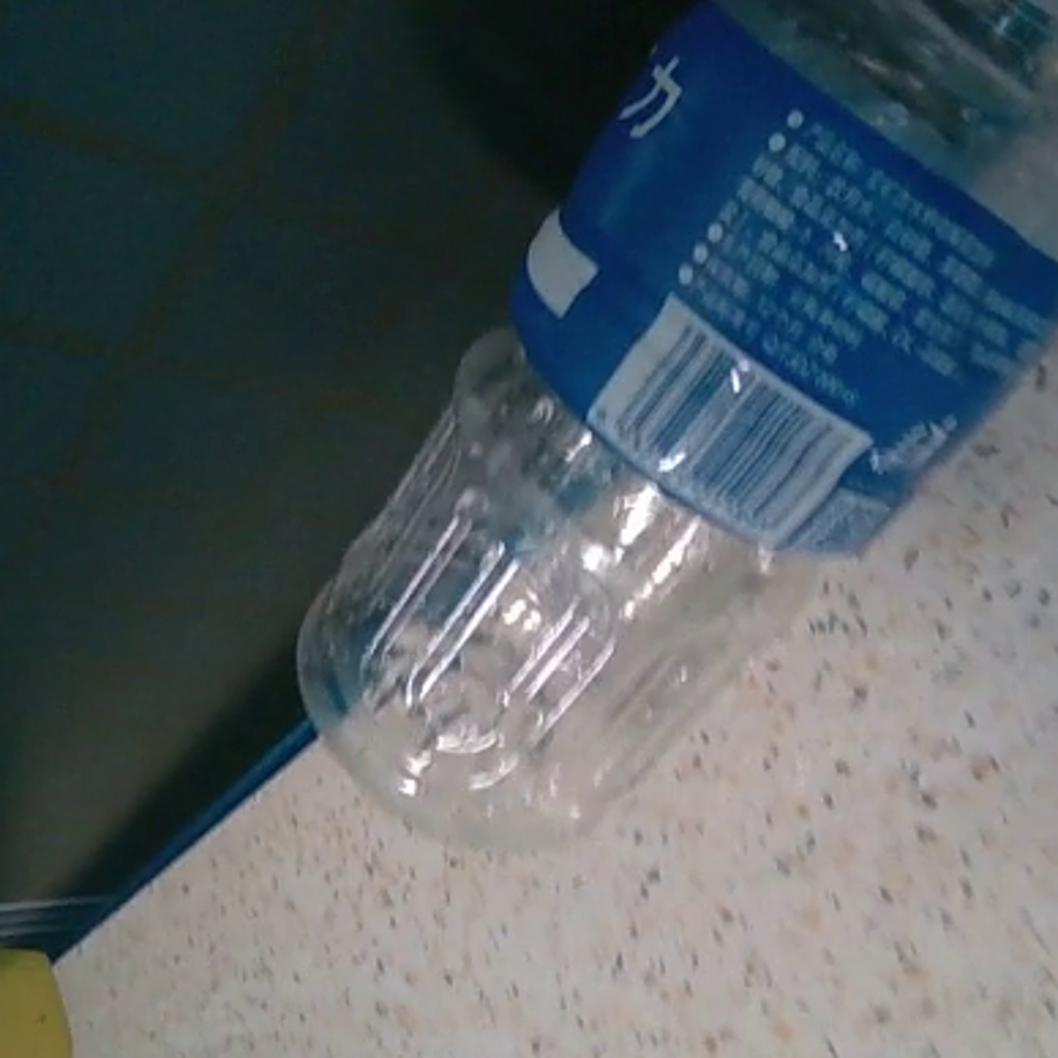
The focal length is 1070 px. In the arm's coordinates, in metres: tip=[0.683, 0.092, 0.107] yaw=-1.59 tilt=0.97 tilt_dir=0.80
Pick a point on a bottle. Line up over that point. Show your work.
Bottle: pixel (797, 274)
Spot straight below the gripper: (1027, 903)
Gap right in the picture ≈ 0.008 m, ignoring height (the point only appears left of the landing spot because of the viewpoint)
Gap up in the picture ≈ 0.072 m
Picture right, in the arm's axes = (cos(yaw), sin(yaw)) = (cos(-1.59), sin(-1.59)) = (-0.019, -1.000)
Picture up, in the arm's axes = (-sin(yaw), cos(yaw)) = (1.000, -0.019)
Move = gap right · picture right + gap up · picture up = 0.008 · (-0.019, -1.000) + 0.072 · (1.000, -0.019) = (0.072, -0.009) m
Goal = tip + move = (0.683, 0.092) + (0.072, -0.009) = (0.755, 0.083) m
Distance to move = √(0.072² + (-0.009)²) = 0.073 m
Lined up before moving (within 0.02 m)? 0.073 ≥ 0.02, so no
